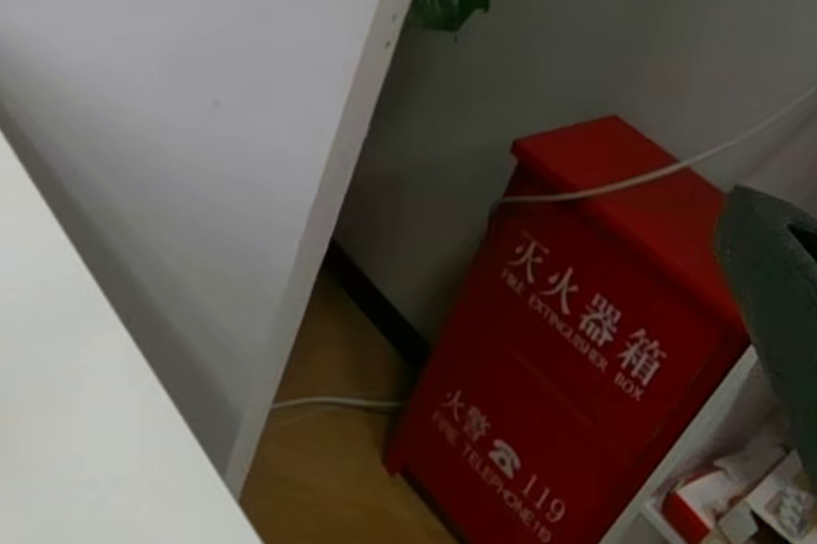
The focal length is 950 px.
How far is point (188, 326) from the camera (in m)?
0.647
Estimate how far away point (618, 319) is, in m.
1.039
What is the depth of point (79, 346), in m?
0.505
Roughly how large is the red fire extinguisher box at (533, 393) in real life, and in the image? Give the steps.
Physical size ≈ 57.1 cm
Edges: (442, 516), (697, 176)
Size in the image = √((697 - 442)² + (516 - 176)²) = 425 px
